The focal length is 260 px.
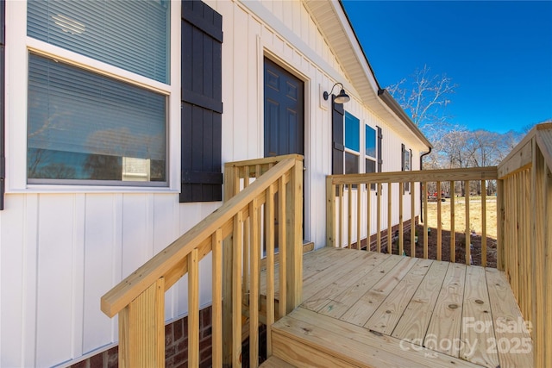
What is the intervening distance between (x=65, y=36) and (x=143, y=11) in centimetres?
59

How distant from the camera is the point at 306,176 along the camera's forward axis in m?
3.45

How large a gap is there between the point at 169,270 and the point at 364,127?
5015mm

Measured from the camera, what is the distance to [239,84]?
2.54 meters

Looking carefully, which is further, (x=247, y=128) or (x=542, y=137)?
(x=247, y=128)

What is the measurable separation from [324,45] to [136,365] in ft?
14.3

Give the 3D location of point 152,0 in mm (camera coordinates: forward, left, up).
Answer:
(1909, 903, 1340)

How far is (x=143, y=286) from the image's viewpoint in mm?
1006

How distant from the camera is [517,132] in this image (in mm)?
21219

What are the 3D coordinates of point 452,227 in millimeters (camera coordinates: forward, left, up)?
(2725, -1836, -449)

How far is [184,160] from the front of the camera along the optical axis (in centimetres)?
202

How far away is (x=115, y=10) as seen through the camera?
1.72 m

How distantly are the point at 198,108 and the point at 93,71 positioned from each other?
28.2 inches

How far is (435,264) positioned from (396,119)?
15.1 feet

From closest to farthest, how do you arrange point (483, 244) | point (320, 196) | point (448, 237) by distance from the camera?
point (483, 244) → point (320, 196) → point (448, 237)

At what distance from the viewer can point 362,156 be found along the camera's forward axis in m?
5.24

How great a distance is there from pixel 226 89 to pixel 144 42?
0.74 m

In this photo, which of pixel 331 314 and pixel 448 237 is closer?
pixel 331 314

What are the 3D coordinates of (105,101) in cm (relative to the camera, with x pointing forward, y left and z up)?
(166, 108, 52)

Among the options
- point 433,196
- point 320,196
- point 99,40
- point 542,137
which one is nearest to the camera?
point 542,137

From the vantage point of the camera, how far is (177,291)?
1.97 meters

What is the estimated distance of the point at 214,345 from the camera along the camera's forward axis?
50.6 inches

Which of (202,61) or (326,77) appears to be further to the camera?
(326,77)
